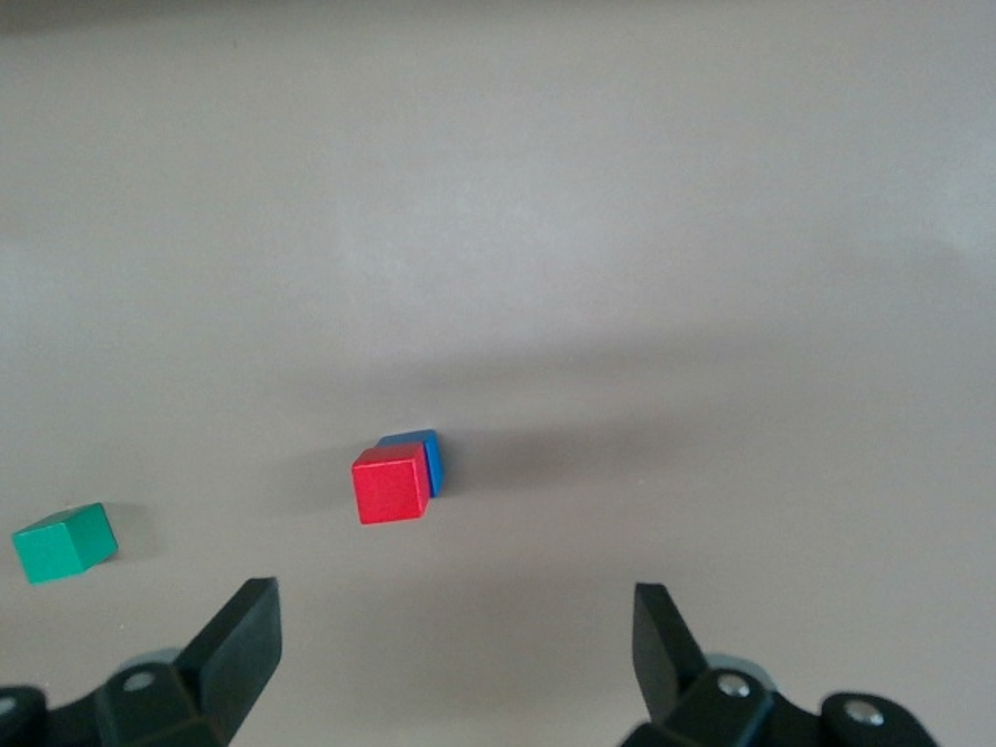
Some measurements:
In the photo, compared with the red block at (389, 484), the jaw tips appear lower.
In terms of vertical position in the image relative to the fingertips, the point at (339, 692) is further down.
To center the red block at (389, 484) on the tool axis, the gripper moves 72 millimetres to the left and 57 millimetres down.
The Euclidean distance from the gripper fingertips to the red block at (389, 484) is 304 millimetres.
